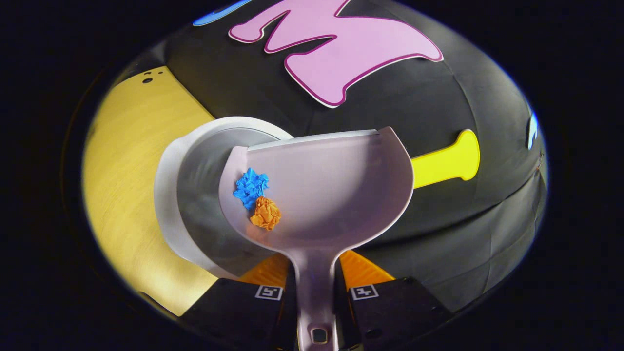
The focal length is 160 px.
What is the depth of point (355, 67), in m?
0.201
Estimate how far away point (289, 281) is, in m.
0.081
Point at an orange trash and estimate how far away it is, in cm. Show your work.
Pixel: (265, 213)
Edges: (254, 210), (280, 219)
Span in pixels = sqrt((280 - 254)**2 + (219 - 210)**2) = 28 px
Actual span ~ 2.9 cm
Depth = focal length * actual span / span in pixels = 160 * 2.9 / 28 = 16.6 cm
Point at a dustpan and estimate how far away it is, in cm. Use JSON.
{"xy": [337, 195], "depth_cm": 15.9}
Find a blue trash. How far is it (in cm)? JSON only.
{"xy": [250, 183], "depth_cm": 16.7}
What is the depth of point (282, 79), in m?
0.256
